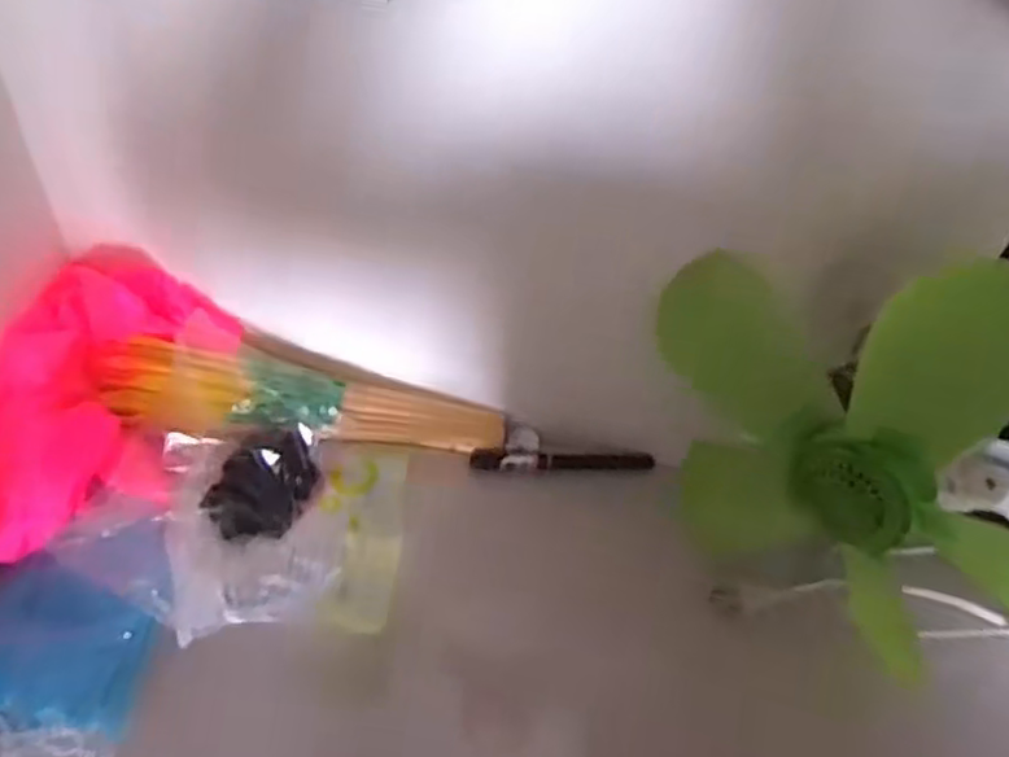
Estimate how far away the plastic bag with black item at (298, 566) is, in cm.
59.5
